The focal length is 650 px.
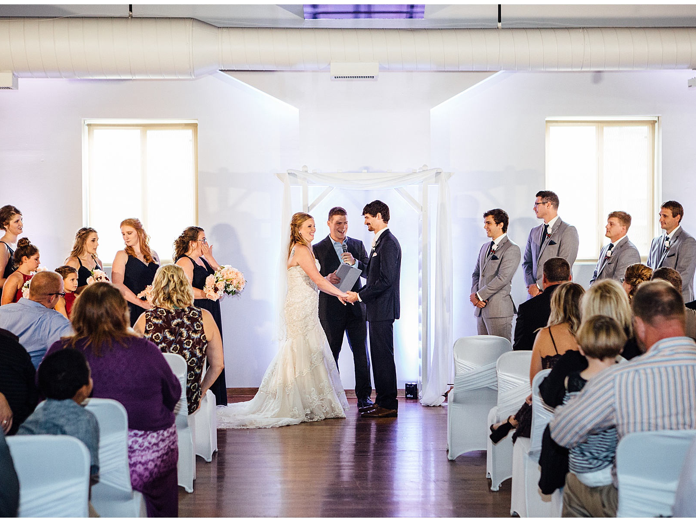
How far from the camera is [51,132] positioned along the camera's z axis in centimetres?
696

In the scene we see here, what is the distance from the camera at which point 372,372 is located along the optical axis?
6.78 m

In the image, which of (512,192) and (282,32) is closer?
(282,32)

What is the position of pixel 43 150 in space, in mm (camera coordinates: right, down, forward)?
(-3260, -1179, 6959)

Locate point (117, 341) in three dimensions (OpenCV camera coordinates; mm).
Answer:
(-986, 342, 2775)

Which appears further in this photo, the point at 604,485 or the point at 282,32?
the point at 282,32

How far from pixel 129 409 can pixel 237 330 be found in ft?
13.9

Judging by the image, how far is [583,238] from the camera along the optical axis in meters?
7.17

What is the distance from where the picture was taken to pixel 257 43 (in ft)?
18.3

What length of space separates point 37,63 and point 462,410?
4.39 meters

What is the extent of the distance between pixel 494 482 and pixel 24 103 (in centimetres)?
609

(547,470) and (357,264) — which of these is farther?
(357,264)

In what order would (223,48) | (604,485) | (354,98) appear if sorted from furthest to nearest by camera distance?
(354,98), (223,48), (604,485)

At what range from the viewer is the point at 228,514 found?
139 inches

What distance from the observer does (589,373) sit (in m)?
2.51

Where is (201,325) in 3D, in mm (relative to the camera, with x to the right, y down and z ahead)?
(-846, 373, 3759)

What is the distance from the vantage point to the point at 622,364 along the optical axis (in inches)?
87.8

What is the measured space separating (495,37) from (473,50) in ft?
0.74

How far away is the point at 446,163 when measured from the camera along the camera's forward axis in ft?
23.0

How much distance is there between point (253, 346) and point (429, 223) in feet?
7.59

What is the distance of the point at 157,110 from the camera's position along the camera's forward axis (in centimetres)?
698

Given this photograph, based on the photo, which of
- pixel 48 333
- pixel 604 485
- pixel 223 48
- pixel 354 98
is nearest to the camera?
pixel 604 485

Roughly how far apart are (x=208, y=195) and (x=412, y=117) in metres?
2.32
